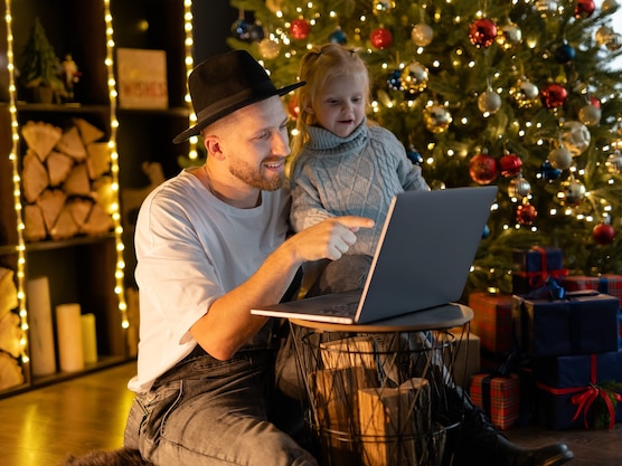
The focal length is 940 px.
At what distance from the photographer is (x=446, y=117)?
11.6 feet

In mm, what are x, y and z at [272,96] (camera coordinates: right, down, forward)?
(-94, -331, 2296)

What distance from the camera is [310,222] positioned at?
8.04 ft

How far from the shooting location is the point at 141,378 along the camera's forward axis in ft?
7.44

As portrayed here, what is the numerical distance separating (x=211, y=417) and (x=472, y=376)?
1357 millimetres

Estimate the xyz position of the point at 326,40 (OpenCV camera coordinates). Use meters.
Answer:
(0.06, -0.79, 3.87)

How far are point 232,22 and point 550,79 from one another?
1.88m

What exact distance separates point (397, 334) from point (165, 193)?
2.15 ft

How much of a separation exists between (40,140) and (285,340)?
195 centimetres

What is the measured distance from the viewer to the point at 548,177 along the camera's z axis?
11.8ft

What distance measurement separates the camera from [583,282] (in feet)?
10.9

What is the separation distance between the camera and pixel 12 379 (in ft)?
12.3

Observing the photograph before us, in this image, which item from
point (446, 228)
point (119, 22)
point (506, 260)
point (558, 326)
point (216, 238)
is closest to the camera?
point (446, 228)

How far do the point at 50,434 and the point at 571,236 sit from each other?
7.09 ft

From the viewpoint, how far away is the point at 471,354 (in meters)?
3.23

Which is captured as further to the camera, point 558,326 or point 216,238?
point 558,326

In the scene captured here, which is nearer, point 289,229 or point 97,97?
point 289,229

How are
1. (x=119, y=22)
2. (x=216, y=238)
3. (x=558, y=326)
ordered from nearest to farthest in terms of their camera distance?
(x=216, y=238) → (x=558, y=326) → (x=119, y=22)

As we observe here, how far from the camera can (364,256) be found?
2463 millimetres

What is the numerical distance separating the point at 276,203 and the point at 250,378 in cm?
48

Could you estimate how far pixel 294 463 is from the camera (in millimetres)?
1930

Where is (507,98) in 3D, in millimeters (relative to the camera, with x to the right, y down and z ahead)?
(782, -534, 3752)

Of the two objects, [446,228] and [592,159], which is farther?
[592,159]
